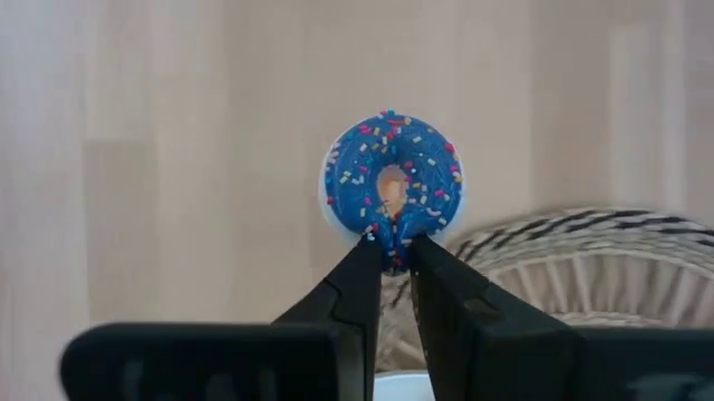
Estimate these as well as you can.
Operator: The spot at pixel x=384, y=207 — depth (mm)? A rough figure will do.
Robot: 104 millimetres
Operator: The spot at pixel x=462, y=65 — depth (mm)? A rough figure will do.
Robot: 221 millimetres
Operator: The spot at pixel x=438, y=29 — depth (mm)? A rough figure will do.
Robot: 221 millimetres
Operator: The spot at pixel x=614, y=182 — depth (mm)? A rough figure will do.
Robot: 224 millimetres
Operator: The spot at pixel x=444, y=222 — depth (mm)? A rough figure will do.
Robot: 104 millimetres
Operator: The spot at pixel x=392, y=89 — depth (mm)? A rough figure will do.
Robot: 222 millimetres
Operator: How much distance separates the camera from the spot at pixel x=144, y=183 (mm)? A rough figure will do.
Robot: 222 millimetres
